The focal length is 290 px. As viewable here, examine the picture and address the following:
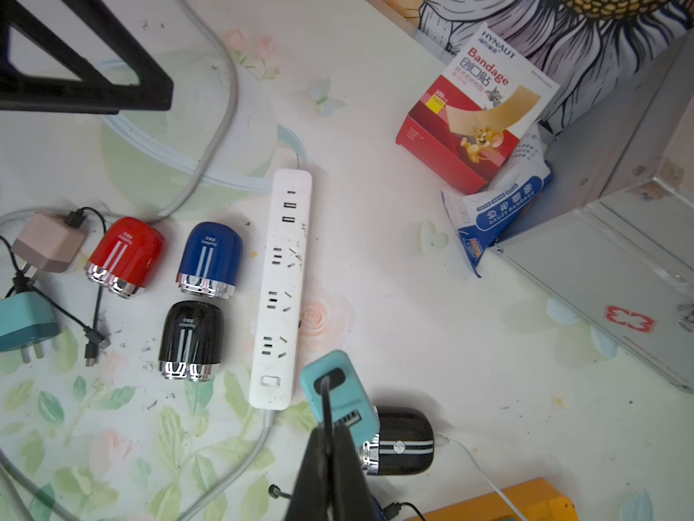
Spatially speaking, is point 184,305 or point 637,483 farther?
point 637,483

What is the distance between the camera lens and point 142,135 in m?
0.320

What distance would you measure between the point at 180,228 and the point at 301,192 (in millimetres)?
138

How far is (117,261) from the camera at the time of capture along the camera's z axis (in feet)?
0.874

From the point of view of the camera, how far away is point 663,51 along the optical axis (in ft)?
0.902

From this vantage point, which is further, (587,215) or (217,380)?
(217,380)

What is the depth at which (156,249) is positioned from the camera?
0.939 ft

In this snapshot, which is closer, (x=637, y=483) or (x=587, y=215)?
(x=587, y=215)

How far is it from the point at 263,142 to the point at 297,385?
0.828 ft

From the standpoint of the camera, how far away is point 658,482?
1.041 ft

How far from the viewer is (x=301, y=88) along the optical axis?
0.346 m

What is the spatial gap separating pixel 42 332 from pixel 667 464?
2.134 feet

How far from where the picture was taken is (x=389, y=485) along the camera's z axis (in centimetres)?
29.0

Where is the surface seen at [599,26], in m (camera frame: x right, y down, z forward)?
(0.228, -0.197, 0.288)

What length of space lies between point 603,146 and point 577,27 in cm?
13.2

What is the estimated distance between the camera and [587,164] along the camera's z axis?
0.253m

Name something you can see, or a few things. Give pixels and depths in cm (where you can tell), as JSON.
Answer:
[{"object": "teal charger adapter", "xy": [338, 393]}, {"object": "black shaver", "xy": [400, 439], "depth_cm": 26.8}, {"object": "white power strip", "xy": [282, 288], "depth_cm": 28.5}]

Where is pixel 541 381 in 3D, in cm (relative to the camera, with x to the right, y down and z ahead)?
(20.7, 12.2, 32.1)
